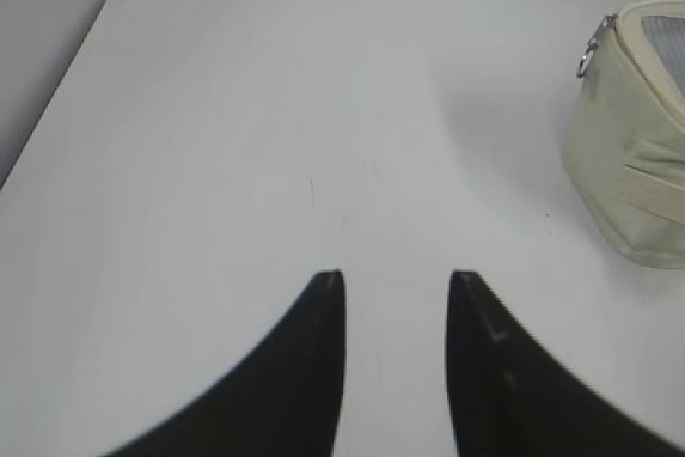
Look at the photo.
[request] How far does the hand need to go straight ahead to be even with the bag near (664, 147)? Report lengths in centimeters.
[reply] ~19.4 centimeters.
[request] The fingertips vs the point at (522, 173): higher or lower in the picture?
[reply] Lower.
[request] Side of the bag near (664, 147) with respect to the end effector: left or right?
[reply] Right.
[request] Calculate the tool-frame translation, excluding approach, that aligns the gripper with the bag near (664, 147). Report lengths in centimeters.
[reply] Right by 14.4 centimeters; down by 3.4 centimeters.
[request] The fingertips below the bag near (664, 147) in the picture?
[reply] Yes.
